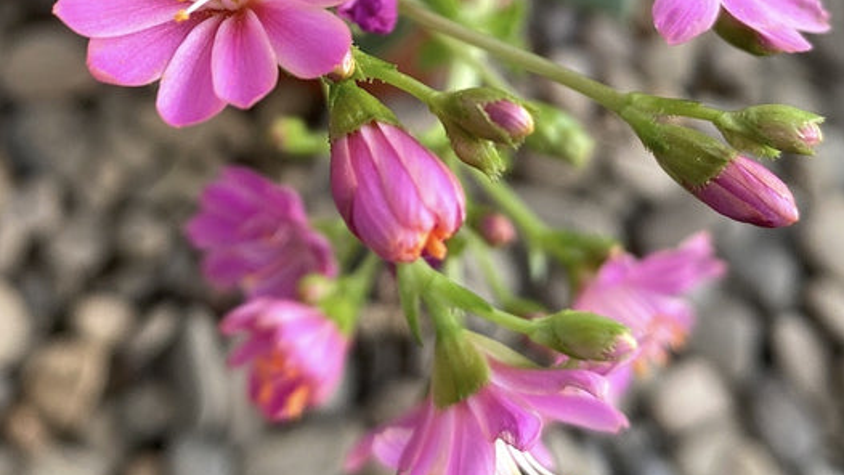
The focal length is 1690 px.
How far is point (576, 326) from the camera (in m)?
0.139
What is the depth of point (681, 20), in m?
0.133
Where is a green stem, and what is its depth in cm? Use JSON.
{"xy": [515, 56], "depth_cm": 14.2}
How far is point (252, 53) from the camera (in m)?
0.132
